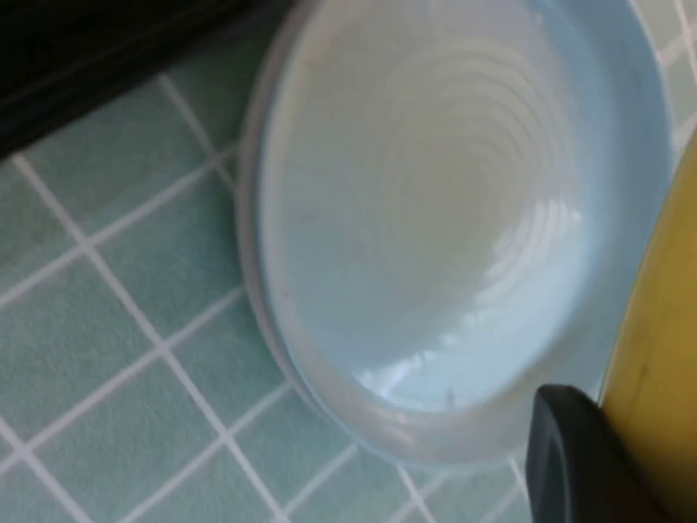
1. Along the viewing direction, how far away is the light blue plate at pixel (457, 207)?
0.268 m.
2. i need the depth for the point at (338, 291)
0.242 m.
3. Camera-to-point at (364, 194) range?
0.243 m.
4. In terms of depth, which comes first from the camera: the point at (622, 40) or the point at (44, 329)?
The point at (44, 329).
5. Distance of the point at (570, 61) from the lens?
0.283 m.
6. Roughly how far is the light blue plate at pixel (457, 207) from the point at (622, 40) in the actual scene?
0.098 m.
7. From the camera, how far is the point at (345, 449)?
0.264 m.
8. how far away is the point at (594, 99) from the camera in this shot
0.290 m.
